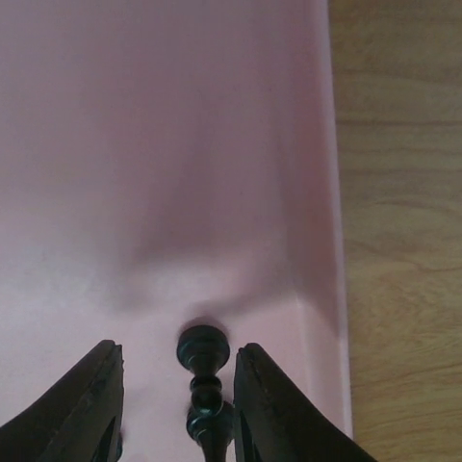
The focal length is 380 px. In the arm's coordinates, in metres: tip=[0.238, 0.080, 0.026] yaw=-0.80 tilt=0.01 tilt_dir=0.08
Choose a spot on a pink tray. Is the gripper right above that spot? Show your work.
Pink tray: at (96, 170)
Spot straight below the gripper: (183, 321)
Gap right in the image: about -0.021 m
Gap up in the image: about 0.046 m
Image right, in the arm's axes = (cos(yaw), sin(yaw)) = (cos(-0.80), sin(-0.80)) = (0.697, -0.717)
Image up, in the arm's axes = (-sin(yaw), cos(yaw)) = (0.717, 0.697)
Move = gap right * image right + gap up * image up = -0.021 * (0.697, -0.717) + 0.046 * (0.717, 0.697) = (0.018, 0.047) m
Target = tip + move = (0.238, 0.080) + (0.018, 0.047) = (0.256, 0.127) m
Length of the move = sqrt(0.018^2 + 0.047^2) = 0.050 m
Lined up (within 0.02 m)? 0.050 >= 0.02, so no
